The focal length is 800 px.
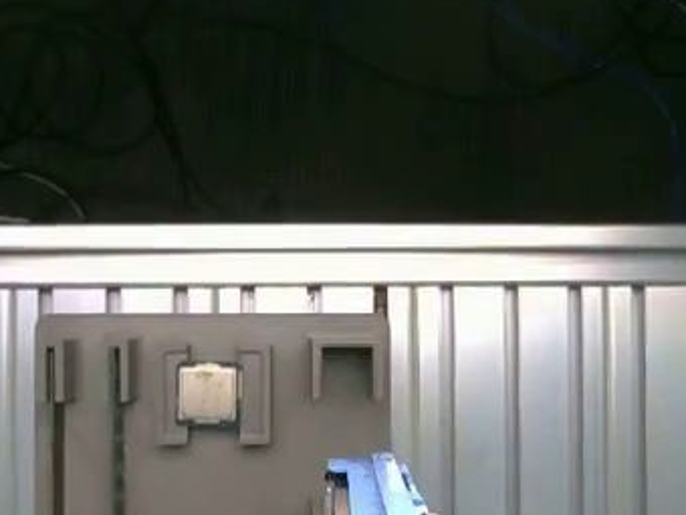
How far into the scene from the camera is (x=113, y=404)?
17.37 inches

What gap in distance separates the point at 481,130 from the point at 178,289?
94.2 centimetres

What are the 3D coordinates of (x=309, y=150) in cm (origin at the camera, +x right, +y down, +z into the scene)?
(-5.4, -17.1, 131.2)

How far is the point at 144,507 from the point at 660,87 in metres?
1.178

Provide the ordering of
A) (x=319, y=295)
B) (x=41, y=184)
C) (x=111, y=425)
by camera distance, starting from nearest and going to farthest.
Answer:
1. (x=111, y=425)
2. (x=319, y=295)
3. (x=41, y=184)

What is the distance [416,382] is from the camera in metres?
0.473

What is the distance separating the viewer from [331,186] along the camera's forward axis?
4.296 feet

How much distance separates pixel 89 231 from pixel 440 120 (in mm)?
931

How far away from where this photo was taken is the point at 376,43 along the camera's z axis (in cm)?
132.7

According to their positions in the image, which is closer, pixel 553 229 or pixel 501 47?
pixel 553 229

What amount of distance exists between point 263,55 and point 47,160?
1.271 feet

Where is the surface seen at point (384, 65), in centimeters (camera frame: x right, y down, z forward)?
(6.7, -31.0, 132.6)

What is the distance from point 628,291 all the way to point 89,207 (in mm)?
1006

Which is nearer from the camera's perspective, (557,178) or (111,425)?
(111,425)

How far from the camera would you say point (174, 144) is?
130.8 cm

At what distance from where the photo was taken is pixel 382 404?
18.37 inches

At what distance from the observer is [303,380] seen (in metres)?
0.461

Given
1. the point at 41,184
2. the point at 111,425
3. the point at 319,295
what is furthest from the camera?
the point at 41,184

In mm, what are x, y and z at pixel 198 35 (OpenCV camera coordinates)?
(-233, -357, 1321)

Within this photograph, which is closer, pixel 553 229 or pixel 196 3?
pixel 553 229

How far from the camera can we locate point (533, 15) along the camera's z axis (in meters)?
1.340

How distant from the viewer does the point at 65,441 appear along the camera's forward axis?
44.9 cm
